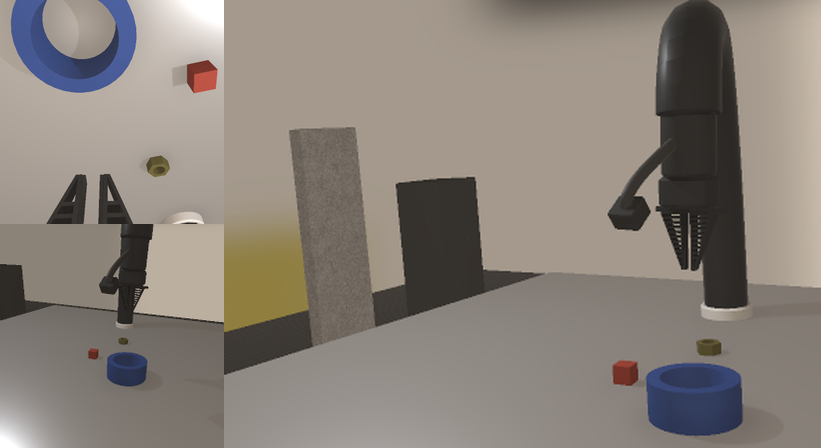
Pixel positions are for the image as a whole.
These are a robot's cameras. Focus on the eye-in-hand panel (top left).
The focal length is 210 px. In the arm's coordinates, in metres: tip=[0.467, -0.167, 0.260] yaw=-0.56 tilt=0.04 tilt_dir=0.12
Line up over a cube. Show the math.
Cube: pixel (201, 76)
Going straight down, the gripper lands at: (96, 53)
Offset right in the picture ≈ 0.117 m
Offset up in the picture ≈ -0.019 m
Picture right, in the arm's axes = (cos(yaw), sin(yaw)) = (cos(-0.56), sin(-0.56)) = (0.847, -0.531)
Picture up, in the arm's axes = (-sin(yaw), cos(yaw)) = (0.531, 0.847)
Move = offset right × picture right + offset up × picture up = 0.117 × (0.847, -0.531) + (-0.019) × (0.531, 0.847) = (0.089, -0.078) m
Target = tip + move = (0.467, -0.167) + (0.089, -0.078) = (0.556, -0.245) m
Length of the move = √(0.089² + (-0.078)²) = 0.118 m
Lined up before moving (within 0.02 m)? 0.118 ≥ 0.02, so no
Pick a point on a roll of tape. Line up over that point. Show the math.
Roll of tape: pixel (64, 65)
Going straight down, the gripper lands at: (96, 53)
Offset right in the picture ≈ -0.034 m
Offset up in the picture ≈ -0.001 m
Picture right, in the arm's axes = (cos(yaw), sin(yaw)) = (cos(-0.56), sin(-0.56)) = (0.847, -0.531)
Picture up, in the arm's axes = (-sin(yaw), cos(yaw)) = (0.531, 0.847)
Move = offset right × picture right + offset up × picture up = -0.034 × (0.847, -0.531) + (-0.001) × (0.531, 0.847) = (-0.029, 0.017) m
Target = tip + move = (0.467, -0.167) + (-0.029, 0.017) = (0.438, -0.150) m
Length of the move = √((-0.029)² + 0.017²) = 0.034 m
Lined up before moving (within 0.02 m)? 0.034 ≥ 0.02, so no
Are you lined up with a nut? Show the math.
Nut: pixel (157, 162)
Going straight down, the gripper lands at: (96, 53)
Offset right in the picture ≈ 0.088 m
Offset up in the picture ≈ -0.181 m
Picture right, in the arm's axes = (cos(yaw), sin(yaw)) = (cos(-0.56), sin(-0.56)) = (0.847, -0.531)
Picture up, in the arm's axes = (-sin(yaw), cos(yaw)) = (0.531, 0.847)
Move = offset right × picture right + offset up × picture up = 0.088 × (0.847, -0.531) + (-0.181) × (0.531, 0.847) = (-0.022, -0.200) m
Target = tip + move = (0.467, -0.167) + (-0.022, -0.200) = (0.445, -0.367) m
Length of the move = √((-0.022)² + (-0.200)²) = 0.201 m
Lined up (within 0.02 m)? 0.201 ≥ 0.02, so no
